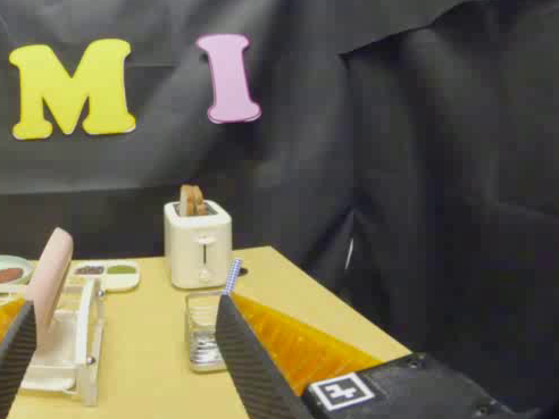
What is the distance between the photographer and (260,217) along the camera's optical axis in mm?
1135

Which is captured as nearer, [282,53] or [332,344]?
[332,344]

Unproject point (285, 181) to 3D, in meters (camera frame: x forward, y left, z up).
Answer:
(1.144, -0.020, 0.098)

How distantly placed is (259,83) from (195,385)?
0.942m

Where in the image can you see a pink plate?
(50, 273)

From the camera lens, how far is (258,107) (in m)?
1.065

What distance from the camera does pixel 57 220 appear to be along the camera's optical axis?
0.868 m

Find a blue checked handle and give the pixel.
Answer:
(232, 275)

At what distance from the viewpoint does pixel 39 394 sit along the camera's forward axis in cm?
31.6

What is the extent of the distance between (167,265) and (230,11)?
877 mm

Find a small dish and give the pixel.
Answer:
[105,274]

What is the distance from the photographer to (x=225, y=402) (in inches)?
14.93

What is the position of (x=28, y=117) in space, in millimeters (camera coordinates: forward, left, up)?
(784, 661, 281)

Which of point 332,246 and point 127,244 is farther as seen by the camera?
point 332,246

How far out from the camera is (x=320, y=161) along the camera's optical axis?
1177 millimetres

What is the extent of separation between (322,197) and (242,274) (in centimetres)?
49.5

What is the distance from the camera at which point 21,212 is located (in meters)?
0.817

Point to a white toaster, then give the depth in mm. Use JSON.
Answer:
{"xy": [197, 243], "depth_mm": 693}

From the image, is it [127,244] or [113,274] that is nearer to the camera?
[113,274]

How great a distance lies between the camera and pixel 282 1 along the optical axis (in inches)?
40.73

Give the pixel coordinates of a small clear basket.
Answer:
[202,330]

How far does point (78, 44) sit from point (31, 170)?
0.443 metres
